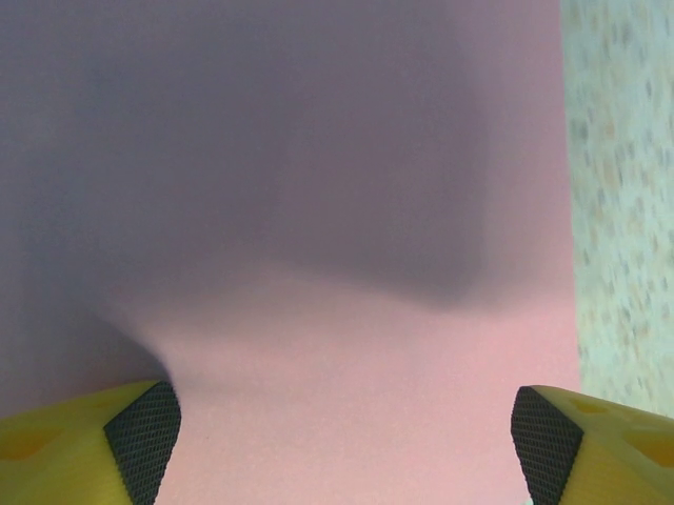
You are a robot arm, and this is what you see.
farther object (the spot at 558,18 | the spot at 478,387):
the spot at 478,387
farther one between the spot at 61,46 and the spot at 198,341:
the spot at 198,341
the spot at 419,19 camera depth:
85 millimeters
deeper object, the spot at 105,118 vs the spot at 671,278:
the spot at 671,278
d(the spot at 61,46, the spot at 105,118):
13 millimeters
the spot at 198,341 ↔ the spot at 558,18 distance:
110 millimeters
